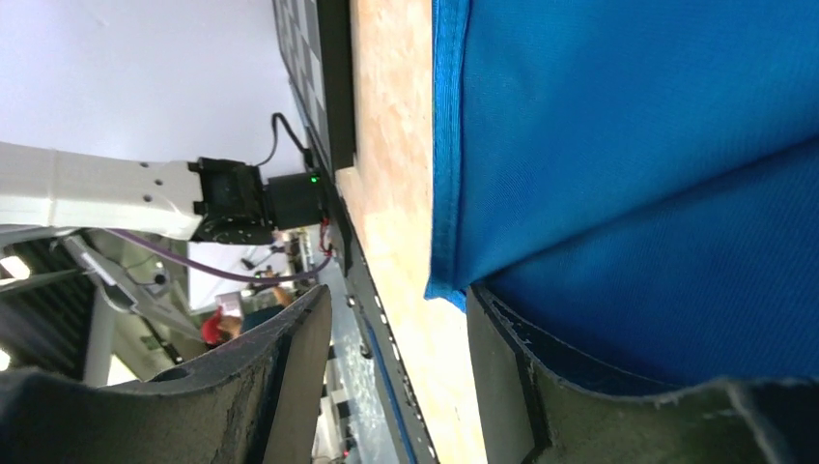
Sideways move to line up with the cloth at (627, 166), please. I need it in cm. 4.6 centimeters right
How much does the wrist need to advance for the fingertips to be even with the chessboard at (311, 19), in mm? 198 millimeters
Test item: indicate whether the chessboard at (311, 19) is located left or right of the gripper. Left
